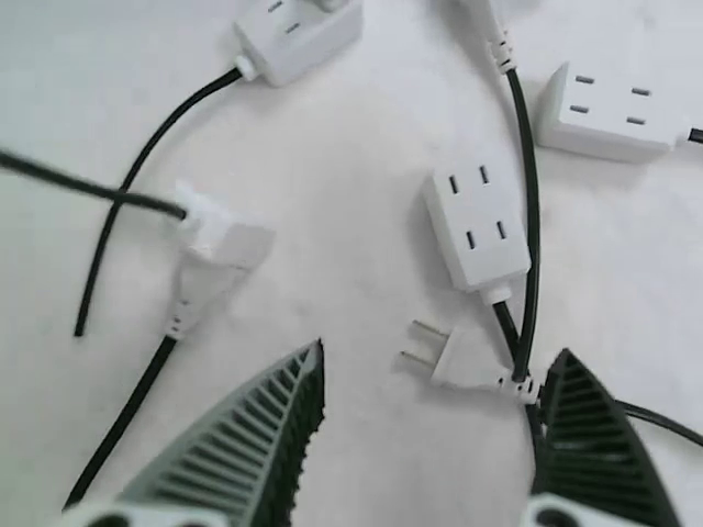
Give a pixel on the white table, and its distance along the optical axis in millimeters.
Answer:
(352, 166), 181 millimeters

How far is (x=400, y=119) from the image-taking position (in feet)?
0.59

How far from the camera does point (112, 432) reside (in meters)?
0.18

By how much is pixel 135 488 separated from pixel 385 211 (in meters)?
0.12

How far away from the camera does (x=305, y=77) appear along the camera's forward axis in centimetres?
18.3

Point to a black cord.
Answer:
(533, 264)

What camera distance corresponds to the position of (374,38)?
0.596 ft

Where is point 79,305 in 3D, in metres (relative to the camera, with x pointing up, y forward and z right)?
(-0.018, 0.186, -0.097)

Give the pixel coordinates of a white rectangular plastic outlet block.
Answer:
[478,226]

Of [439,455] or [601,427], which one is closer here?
[601,427]

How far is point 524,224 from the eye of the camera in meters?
0.18

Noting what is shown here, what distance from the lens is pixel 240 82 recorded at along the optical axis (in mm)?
183

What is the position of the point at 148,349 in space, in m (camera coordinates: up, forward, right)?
(-0.034, 0.185, -0.071)

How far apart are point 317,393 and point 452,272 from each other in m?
0.08

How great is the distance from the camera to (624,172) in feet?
0.59

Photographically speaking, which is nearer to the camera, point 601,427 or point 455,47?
point 601,427

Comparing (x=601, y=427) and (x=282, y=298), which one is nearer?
(x=601, y=427)

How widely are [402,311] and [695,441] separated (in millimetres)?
114

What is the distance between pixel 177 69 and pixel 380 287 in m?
0.11

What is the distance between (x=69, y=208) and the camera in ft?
0.61
